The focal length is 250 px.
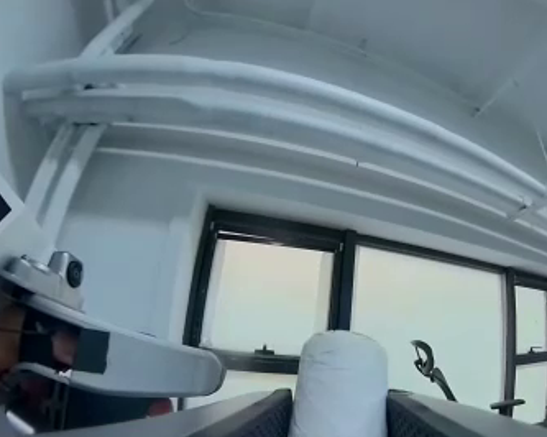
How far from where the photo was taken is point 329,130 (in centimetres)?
113.8

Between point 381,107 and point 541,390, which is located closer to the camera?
point 381,107

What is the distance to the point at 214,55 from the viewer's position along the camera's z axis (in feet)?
5.30

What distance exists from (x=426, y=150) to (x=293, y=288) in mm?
1093

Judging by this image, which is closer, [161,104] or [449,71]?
[161,104]

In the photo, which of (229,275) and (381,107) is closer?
(381,107)

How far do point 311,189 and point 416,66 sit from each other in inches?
59.41

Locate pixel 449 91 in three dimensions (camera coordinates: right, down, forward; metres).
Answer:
(1.482, -1.240, 1.797)

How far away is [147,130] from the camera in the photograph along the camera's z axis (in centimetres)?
135.4

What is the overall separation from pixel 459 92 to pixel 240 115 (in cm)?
200.0

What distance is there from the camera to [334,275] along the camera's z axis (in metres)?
1.52

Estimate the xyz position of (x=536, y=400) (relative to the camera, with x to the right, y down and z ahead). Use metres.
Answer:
(2.612, 1.812, 1.145)

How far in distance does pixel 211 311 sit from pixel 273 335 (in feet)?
1.29

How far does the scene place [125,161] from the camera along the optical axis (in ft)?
4.50

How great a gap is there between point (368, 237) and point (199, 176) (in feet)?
3.69

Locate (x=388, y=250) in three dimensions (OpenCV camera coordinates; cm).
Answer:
(81.5, 21.5, 162.3)

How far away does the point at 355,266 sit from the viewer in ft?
5.15

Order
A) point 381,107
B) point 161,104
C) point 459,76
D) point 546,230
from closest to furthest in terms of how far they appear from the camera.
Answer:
point 381,107, point 161,104, point 546,230, point 459,76

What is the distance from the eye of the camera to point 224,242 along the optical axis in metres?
1.55

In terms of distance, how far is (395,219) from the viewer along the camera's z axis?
1.37 m

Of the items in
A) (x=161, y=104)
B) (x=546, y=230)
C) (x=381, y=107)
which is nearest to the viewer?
(x=381, y=107)

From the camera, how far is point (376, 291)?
1.52 metres

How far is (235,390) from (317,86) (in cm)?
157.7
